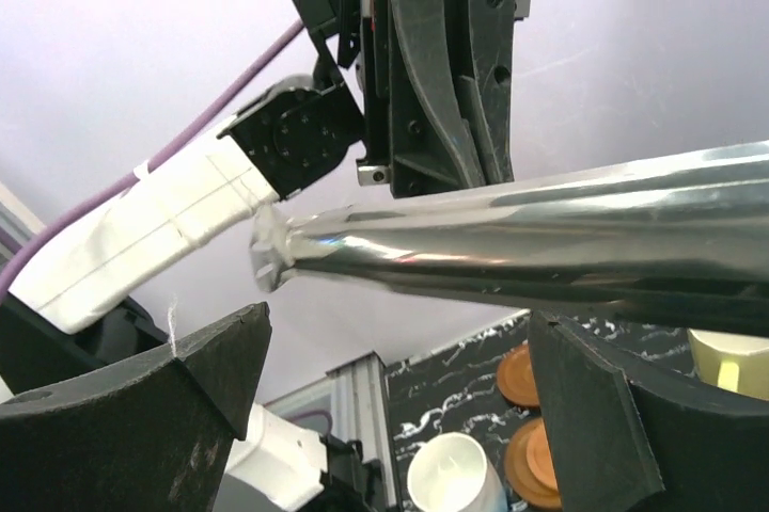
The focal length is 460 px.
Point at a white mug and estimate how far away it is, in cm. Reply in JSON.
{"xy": [454, 484], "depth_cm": 47.1}
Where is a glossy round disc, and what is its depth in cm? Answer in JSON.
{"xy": [517, 388], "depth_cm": 61.4}
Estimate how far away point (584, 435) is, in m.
0.10
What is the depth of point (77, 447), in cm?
6.5
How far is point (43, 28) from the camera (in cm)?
50.6
